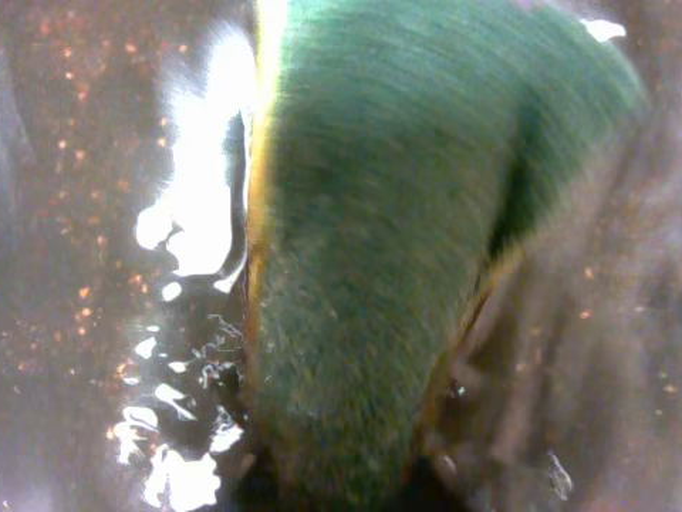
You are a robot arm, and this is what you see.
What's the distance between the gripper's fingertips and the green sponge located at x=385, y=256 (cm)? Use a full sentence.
The gap between the jaw tips and the green sponge located at x=385, y=256 is about 3.7 centimeters.
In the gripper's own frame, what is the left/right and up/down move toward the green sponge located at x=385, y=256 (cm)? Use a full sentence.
To center the green sponge located at x=385, y=256 on the tool axis, the gripper moves 0.9 centimeters to the right and 3.5 centimeters up.
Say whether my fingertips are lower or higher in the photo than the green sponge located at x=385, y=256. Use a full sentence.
The fingertips are lower in the photo.
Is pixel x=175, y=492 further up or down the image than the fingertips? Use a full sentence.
In the image, pixel x=175, y=492 appears further down.
